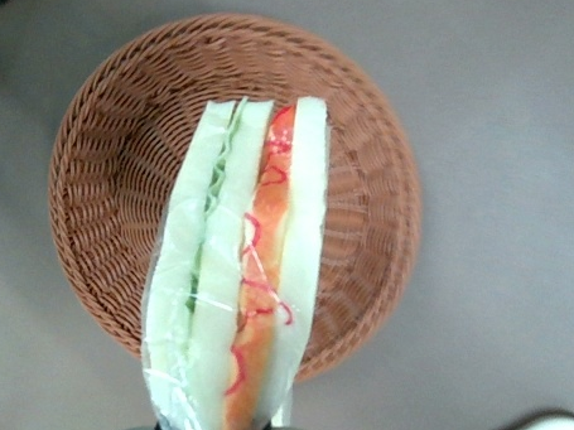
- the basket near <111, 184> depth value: 16.8 inches
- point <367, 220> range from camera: 15.9 inches
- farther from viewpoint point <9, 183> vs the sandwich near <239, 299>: Point <9, 183>
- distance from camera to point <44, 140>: 17.5 inches
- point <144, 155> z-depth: 16.6 inches
